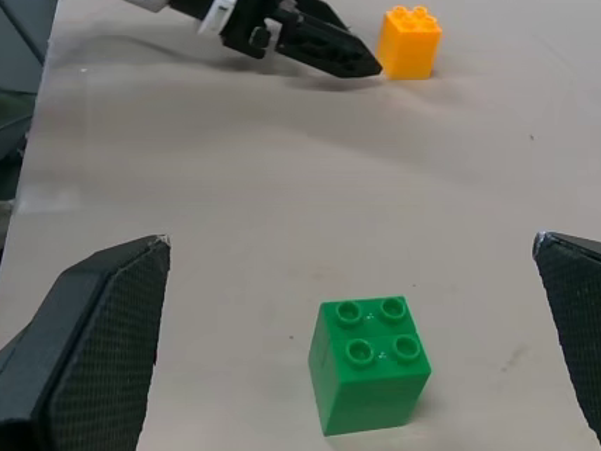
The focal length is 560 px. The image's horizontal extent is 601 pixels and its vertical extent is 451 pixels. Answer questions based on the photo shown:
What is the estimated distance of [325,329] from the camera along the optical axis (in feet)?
0.60

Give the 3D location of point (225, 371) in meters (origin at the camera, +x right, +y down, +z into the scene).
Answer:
(-0.027, 0.052, 0.205)

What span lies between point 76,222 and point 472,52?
12.35 inches

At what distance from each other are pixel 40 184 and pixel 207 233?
8.6 centimetres

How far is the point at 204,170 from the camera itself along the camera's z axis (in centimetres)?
28.2

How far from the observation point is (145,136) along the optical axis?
11.72 inches

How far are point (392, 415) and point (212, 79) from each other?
23.5 centimetres

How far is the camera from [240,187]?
27.6 cm

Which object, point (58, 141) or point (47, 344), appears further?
point (58, 141)

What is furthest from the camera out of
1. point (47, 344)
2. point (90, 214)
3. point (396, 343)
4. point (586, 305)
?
point (90, 214)

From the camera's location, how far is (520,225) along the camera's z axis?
280 mm

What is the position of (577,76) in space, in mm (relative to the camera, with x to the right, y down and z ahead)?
(208, -112, 412)

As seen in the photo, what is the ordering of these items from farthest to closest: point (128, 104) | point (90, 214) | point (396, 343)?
1. point (128, 104)
2. point (90, 214)
3. point (396, 343)

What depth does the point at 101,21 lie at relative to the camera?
15.12 inches

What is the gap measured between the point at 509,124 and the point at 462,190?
8.5 cm

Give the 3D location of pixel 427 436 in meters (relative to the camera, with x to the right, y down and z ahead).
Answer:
(0.044, 0.072, 0.197)

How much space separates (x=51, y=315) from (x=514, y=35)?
463mm

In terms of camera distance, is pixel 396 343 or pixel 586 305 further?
pixel 396 343

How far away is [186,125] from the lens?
1.010ft

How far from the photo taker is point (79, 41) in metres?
0.36

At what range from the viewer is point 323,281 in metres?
0.24

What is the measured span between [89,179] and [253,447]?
0.15m

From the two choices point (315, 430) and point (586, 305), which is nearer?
point (586, 305)
